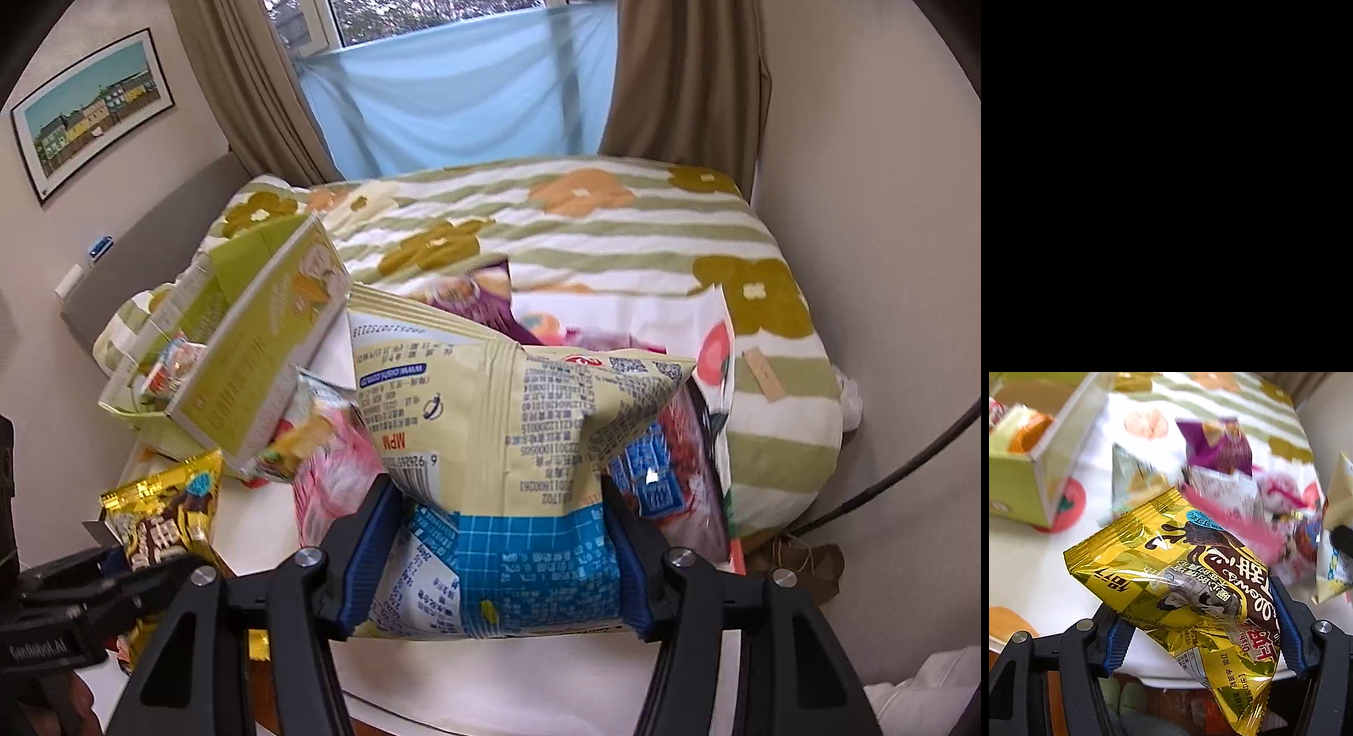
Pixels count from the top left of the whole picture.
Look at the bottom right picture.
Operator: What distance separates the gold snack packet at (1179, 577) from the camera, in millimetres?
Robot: 83
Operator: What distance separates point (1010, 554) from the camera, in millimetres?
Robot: 265
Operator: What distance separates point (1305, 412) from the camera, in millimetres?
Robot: 1051
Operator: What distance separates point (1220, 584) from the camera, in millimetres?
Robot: 87
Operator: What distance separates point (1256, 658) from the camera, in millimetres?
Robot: 92
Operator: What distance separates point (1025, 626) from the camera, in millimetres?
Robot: 234
